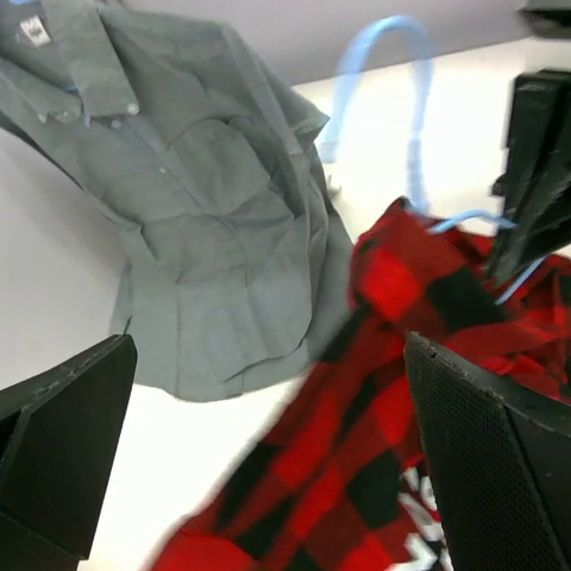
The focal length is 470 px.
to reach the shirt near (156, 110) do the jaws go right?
No
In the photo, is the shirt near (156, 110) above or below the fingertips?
Above
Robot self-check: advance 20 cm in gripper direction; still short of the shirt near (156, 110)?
Yes
